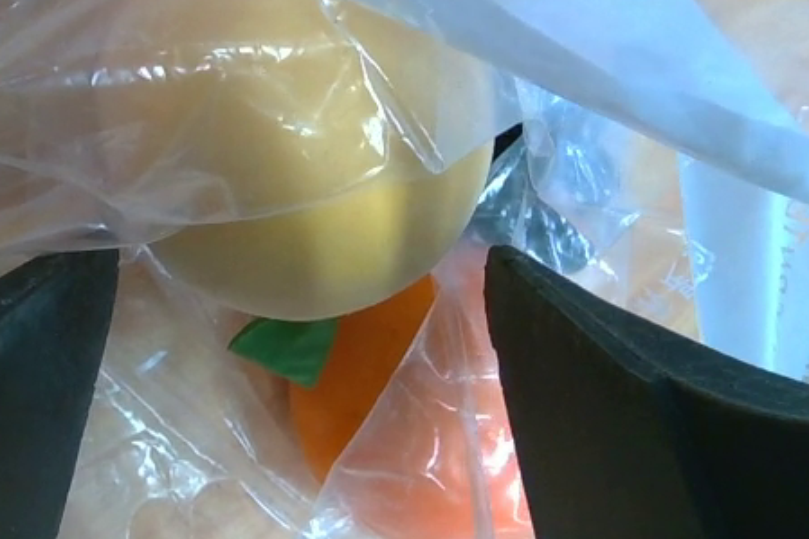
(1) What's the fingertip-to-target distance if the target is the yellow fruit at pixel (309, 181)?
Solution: 24 mm
